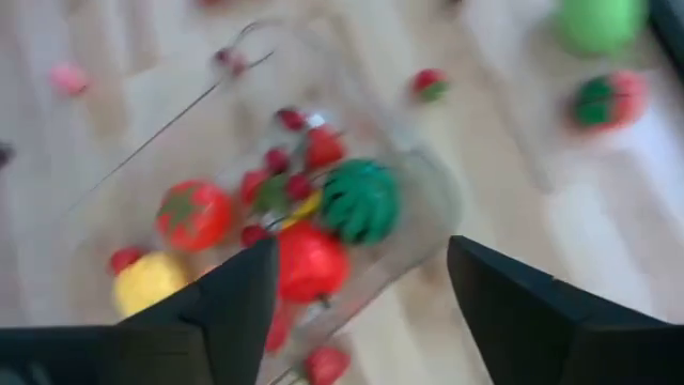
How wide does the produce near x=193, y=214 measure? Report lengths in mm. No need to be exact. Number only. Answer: 52
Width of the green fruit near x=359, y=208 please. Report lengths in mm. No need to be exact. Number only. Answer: 52
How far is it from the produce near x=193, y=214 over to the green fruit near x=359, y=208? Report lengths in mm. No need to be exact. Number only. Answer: 120
